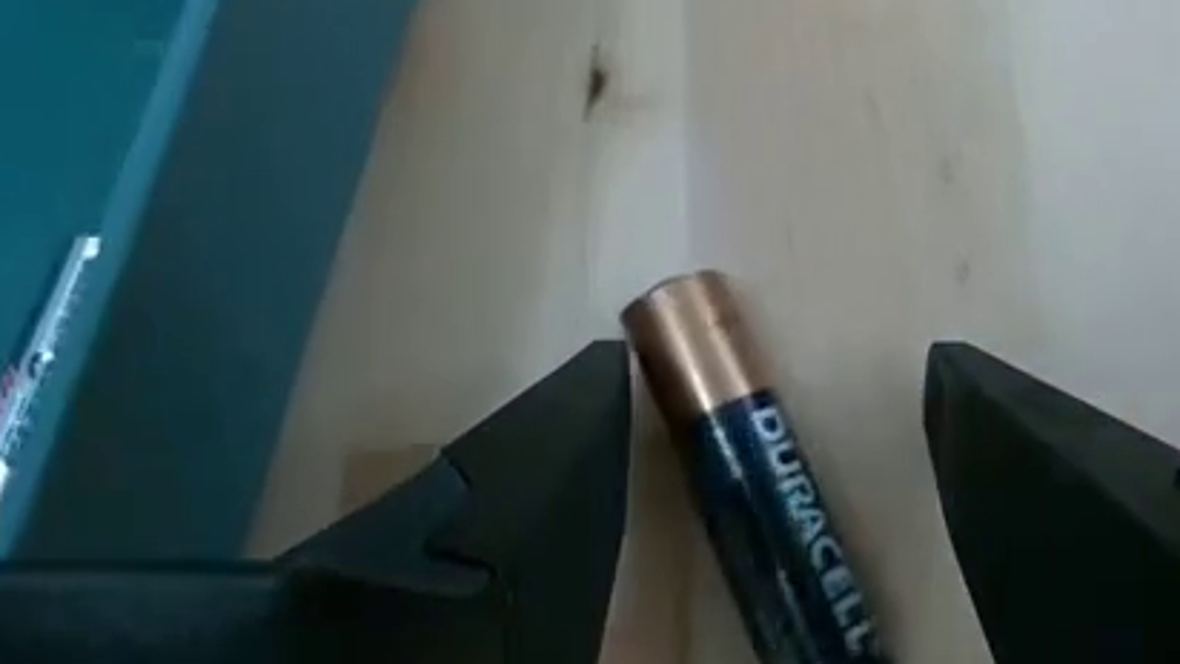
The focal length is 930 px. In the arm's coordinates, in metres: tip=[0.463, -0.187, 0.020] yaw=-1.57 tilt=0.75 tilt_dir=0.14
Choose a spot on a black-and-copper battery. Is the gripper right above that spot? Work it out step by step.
Black-and-copper battery: pixel (757, 530)
Going straight down, the gripper lands at: (779, 396)
Gap right in the image: about -0.003 m
Gap up in the image: about -0.015 m
Image right, in the arm's axes = (cos(yaw), sin(yaw)) = (cos(-1.57), sin(-1.57)) = (0.001, -1.000)
Image up, in the arm's axes = (-sin(yaw), cos(yaw)) = (1.000, 0.001)
Move = gap right * image right + gap up * image up = -0.003 * (0.001, -1.000) + (-0.015) * (1.000, 0.001) = (-0.015, 0.003) m
New position = tip + move = (0.463, -0.187) + (-0.015, 0.003) = (0.448, -0.184) m
Length of the move = sqrt((-0.015)^2 + 0.003^2) = 0.015 m
Lined up (within 0.02 m)? 0.015 < 0.02, so yes
